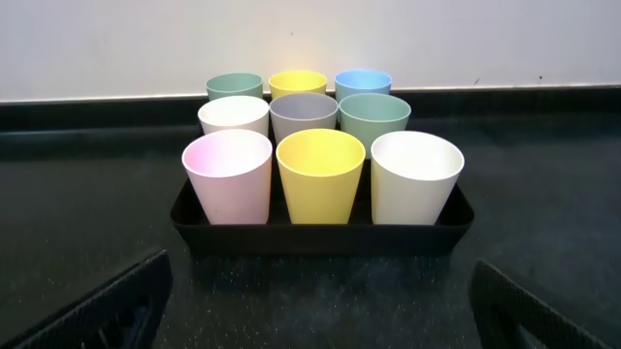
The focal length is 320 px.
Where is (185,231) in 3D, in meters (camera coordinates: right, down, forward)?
(-0.100, 0.048, 0.267)

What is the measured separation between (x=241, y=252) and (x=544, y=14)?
0.53m

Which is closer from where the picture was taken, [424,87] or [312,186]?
[312,186]

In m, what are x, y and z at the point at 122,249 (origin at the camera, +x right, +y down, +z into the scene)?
(-0.172, 0.071, 0.297)

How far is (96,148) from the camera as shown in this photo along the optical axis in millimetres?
447

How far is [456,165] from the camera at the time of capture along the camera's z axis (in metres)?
0.26

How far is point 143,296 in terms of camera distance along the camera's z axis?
0.08m

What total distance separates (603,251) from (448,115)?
0.903ft

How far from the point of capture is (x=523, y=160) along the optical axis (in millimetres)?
410

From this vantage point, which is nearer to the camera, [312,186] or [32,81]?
[312,186]

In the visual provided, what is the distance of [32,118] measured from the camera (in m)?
0.48

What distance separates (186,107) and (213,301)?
1.066ft

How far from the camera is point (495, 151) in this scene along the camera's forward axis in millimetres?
426

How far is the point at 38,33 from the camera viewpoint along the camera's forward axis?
0.43 meters

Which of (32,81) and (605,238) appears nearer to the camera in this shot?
(605,238)

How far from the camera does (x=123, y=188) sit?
373 millimetres

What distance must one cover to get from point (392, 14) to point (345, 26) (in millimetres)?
65

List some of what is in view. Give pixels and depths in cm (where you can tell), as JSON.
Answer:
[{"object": "pink cup", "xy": [230, 176], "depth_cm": 23.8}, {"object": "white cup", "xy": [415, 176]}, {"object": "tray", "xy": [320, 238], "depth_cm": 27.6}, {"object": "yellow cup", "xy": [322, 174]}]
